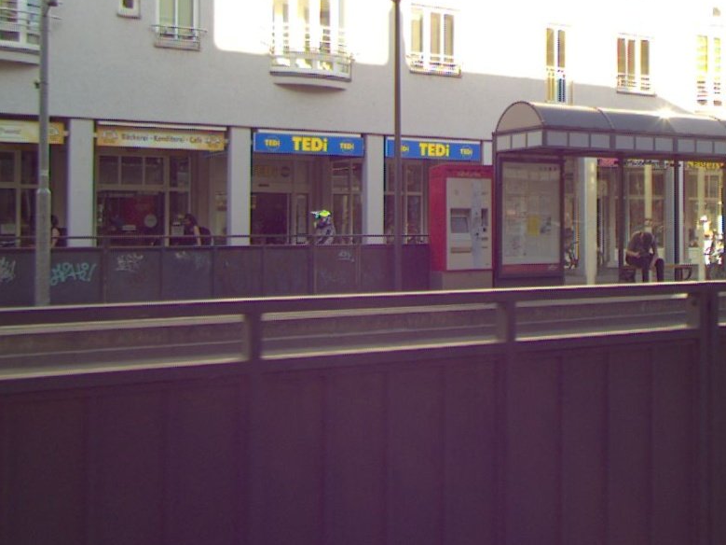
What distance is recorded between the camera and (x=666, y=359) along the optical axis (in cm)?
931

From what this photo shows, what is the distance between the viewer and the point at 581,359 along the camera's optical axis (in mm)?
9448

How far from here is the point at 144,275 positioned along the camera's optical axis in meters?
12.3

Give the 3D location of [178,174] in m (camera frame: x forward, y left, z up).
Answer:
(24.77, 4.87, 2.52)

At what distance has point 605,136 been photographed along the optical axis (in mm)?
13791

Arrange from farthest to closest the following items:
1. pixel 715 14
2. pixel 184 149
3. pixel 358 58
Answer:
pixel 715 14 → pixel 184 149 → pixel 358 58

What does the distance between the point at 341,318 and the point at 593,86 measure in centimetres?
1575

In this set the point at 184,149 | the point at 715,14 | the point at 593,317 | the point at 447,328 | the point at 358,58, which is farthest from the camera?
the point at 715,14

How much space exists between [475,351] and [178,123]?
1123cm

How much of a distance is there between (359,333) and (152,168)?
16.2m

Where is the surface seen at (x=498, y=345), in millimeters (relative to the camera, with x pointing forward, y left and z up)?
(10667, -1586, -816)

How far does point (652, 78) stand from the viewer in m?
25.6

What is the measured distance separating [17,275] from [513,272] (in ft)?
24.1

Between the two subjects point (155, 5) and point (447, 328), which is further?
point (155, 5)

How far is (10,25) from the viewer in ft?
58.7

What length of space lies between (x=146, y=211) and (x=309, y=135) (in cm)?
749

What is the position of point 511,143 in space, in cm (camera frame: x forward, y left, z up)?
(1394, -230, 192)

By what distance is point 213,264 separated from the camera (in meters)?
12.7

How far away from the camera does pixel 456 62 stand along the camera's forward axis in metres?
22.6

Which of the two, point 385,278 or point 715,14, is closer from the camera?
point 385,278

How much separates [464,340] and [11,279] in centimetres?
558

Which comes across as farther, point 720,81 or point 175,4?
point 720,81

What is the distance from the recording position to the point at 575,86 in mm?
24292
